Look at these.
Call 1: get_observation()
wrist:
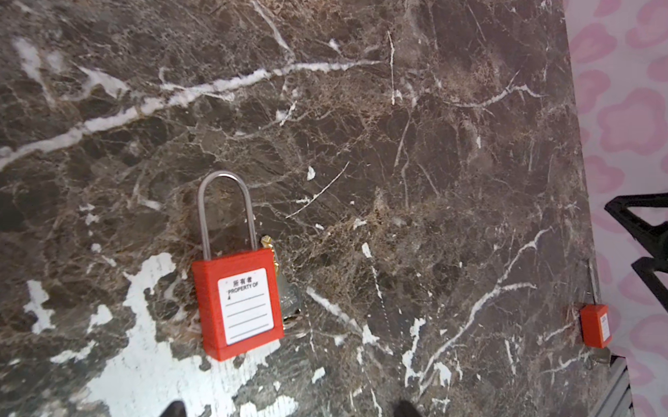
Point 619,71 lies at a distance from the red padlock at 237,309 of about 68.1 cm.
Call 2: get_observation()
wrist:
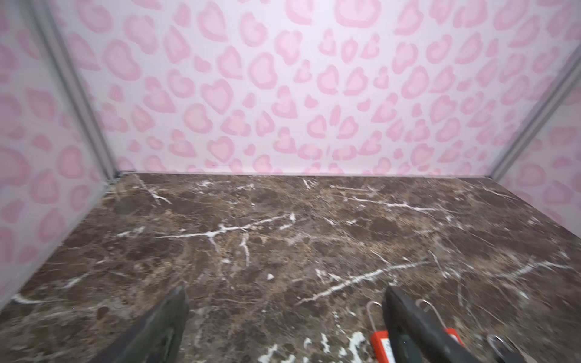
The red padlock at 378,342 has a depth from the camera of 26.5 cm.
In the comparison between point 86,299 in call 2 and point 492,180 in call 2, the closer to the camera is point 86,299 in call 2.
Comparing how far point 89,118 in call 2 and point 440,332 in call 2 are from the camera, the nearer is point 440,332 in call 2.
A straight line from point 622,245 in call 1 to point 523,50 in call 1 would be 36.4 cm long.
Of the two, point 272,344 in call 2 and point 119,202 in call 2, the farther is point 119,202 in call 2.
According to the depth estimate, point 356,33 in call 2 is 45.5 cm from the camera.
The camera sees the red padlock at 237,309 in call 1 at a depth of 16.4 cm.
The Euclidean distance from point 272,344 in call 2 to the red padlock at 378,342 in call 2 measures 14.0 cm.
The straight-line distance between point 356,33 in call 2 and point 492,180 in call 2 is 63.1 cm.
